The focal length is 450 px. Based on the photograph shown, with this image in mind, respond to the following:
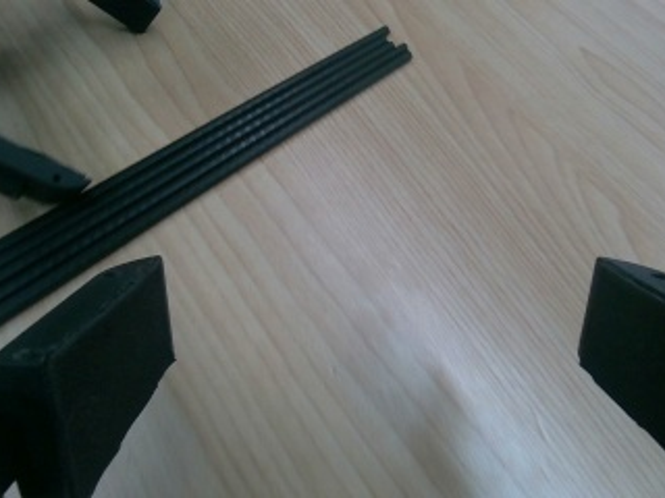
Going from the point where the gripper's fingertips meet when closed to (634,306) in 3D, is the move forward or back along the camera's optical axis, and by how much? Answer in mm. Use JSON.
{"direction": "back", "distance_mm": 35}

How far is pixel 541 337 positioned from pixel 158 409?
0.133 m

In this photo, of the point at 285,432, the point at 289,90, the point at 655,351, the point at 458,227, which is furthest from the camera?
the point at 289,90

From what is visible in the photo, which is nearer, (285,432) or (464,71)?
(285,432)

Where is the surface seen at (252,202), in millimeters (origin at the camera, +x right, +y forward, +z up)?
(-32, 180, 19)

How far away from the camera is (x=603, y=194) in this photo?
0.596 feet

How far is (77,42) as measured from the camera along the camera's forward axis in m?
0.216

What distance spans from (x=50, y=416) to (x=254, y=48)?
19.5 centimetres

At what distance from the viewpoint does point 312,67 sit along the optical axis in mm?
204

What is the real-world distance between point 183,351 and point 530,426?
0.390 feet

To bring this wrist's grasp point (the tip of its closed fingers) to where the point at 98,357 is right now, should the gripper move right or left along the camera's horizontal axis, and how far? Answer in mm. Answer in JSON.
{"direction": "left", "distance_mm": 43}

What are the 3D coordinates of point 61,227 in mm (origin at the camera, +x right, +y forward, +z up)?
(-103, 171, 8)

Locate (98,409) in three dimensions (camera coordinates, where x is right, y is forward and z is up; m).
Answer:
(-0.034, 0.065, -0.023)

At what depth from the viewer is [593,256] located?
0.560 ft

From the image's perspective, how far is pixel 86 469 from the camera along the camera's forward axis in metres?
0.062

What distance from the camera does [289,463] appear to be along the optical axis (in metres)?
0.142

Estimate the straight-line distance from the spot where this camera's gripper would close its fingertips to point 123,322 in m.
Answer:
0.059

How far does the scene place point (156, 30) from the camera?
0.719 feet

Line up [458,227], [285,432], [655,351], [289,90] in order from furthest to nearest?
1. [289,90]
2. [458,227]
3. [285,432]
4. [655,351]

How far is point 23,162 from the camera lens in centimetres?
15.4

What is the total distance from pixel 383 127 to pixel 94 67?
13.7cm

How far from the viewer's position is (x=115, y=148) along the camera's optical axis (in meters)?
0.191

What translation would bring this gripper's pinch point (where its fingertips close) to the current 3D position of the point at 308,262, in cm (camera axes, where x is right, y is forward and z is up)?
(-1.8, 5.7, 0.1)

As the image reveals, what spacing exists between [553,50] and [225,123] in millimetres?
158

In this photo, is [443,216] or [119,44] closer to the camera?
[443,216]

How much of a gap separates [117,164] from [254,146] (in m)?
0.058
